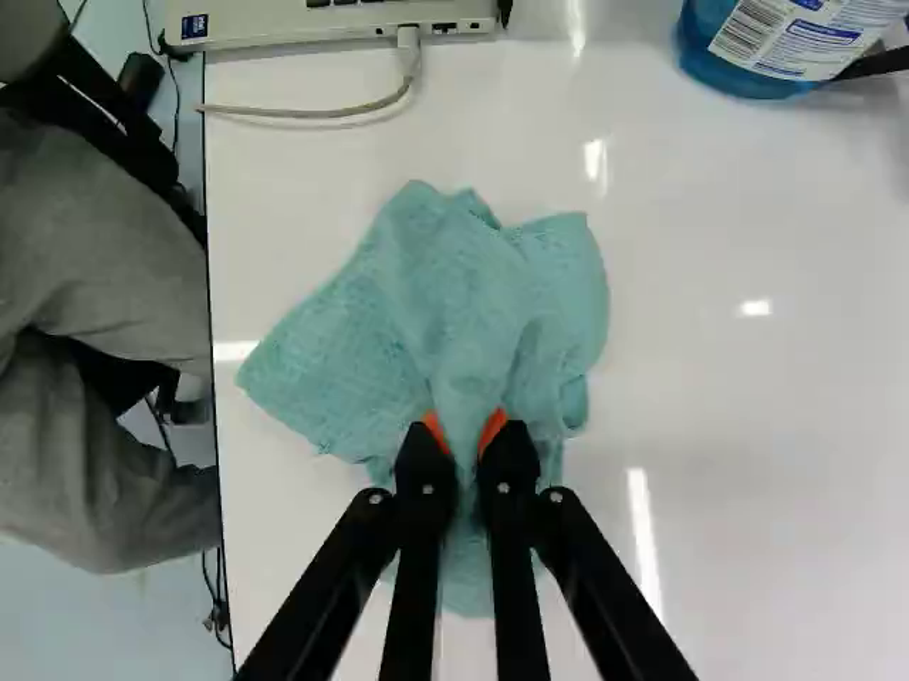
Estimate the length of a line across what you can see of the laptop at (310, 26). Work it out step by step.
Actual span: about 21.7 cm
Edges: (165, 26), (494, 26)
Span in the image = 494 - 165 = 329 px
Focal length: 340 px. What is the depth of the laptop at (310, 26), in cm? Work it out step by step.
Depth = focal length * actual span / span in the image = 340 * 21.7 / 329 = 22.4 cm
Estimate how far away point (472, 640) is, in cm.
19.3
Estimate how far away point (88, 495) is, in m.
0.398
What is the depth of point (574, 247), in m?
0.175
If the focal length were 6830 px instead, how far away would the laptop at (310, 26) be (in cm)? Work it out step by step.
Depth = focal length * actual span / span in the image = 6830 * 21.7 / 329 = 450.5 cm
